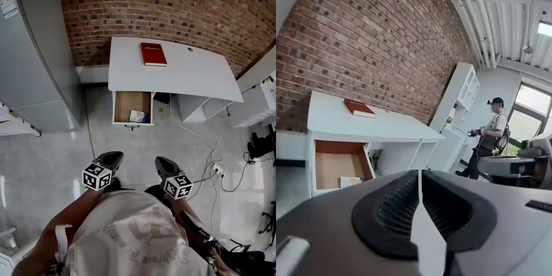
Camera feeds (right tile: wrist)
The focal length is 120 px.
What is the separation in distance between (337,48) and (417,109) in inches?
49.56

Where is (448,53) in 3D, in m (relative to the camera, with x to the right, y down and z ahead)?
(0.539, -1.289, 1.453)

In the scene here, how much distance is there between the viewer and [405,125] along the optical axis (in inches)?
41.89

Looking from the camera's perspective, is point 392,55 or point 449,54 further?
point 449,54

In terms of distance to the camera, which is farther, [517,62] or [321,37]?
[517,62]

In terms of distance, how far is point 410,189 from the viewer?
0.316 feet

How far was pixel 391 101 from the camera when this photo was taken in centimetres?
128.8

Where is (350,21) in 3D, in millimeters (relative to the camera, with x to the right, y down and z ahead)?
(-514, -861, 554)

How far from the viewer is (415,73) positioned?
4.218 feet

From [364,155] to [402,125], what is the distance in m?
0.449

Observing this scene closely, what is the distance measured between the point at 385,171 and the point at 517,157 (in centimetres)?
137.0

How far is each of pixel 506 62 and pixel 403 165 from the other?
3192 millimetres

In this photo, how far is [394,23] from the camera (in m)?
0.760

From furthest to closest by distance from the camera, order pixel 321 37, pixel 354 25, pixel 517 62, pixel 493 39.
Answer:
pixel 517 62 > pixel 493 39 > pixel 354 25 > pixel 321 37

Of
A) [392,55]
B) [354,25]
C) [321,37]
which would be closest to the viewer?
[321,37]

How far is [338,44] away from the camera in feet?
2.034

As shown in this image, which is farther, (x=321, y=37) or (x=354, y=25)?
(x=354, y=25)

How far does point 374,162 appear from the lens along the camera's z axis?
4.891 feet

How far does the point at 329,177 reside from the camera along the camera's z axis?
53.3 cm

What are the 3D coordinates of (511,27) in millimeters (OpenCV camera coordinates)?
(1720, -1803, 1047)

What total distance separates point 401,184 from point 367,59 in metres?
1.118

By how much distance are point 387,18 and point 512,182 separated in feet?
4.375

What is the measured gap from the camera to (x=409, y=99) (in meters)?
1.465
